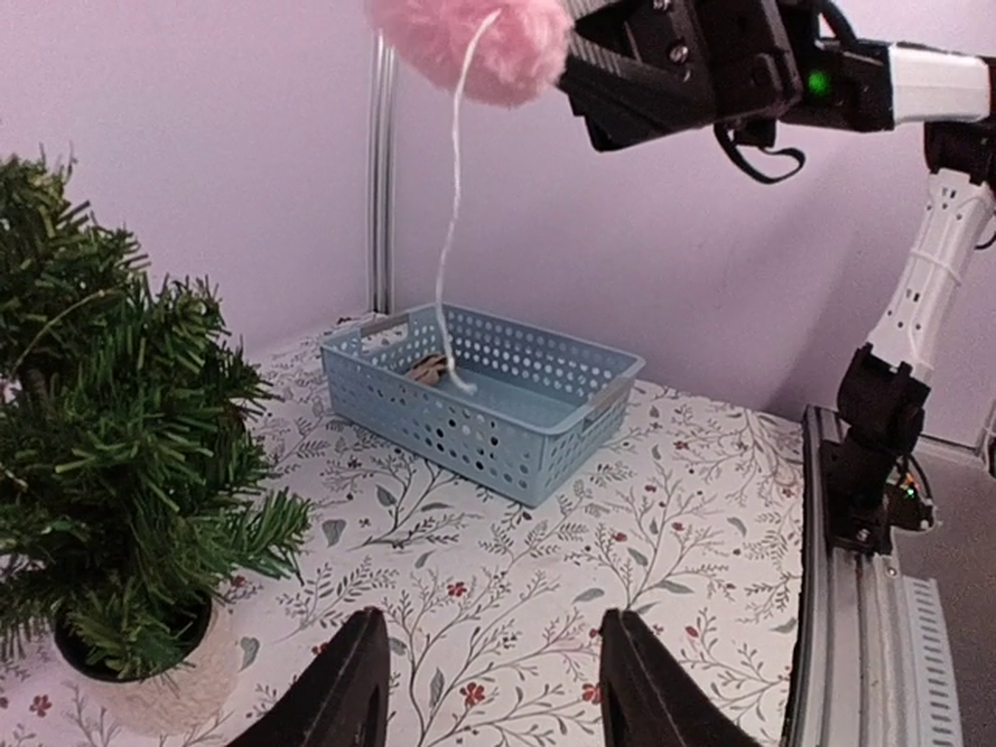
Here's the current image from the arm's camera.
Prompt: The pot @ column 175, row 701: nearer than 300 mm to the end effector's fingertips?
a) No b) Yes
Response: b

